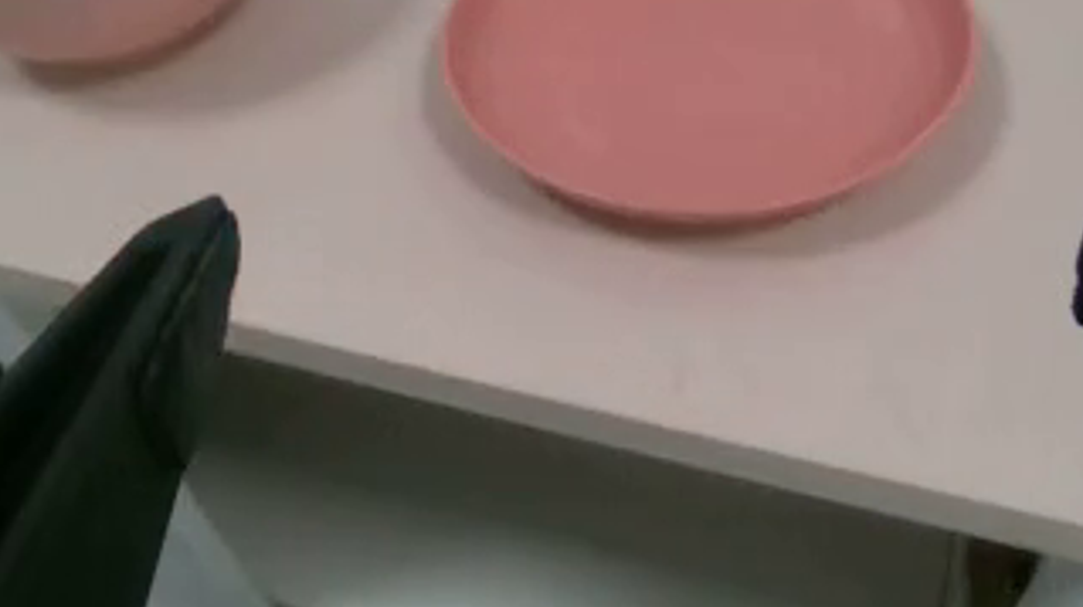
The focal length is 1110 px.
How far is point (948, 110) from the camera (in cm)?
31.5
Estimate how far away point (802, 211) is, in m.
0.312
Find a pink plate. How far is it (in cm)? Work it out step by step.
Position in the image: (711, 42)
Edge pixels: (446, 49), (972, 49)
Apparent size = 972 − 446 = 526 px
Real size ≈ 16.6 cm
Depth = focal length × real size ÷ apparent size = 1110 × 16.6 ÷ 526 = 35.0 cm
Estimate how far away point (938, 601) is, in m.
0.610
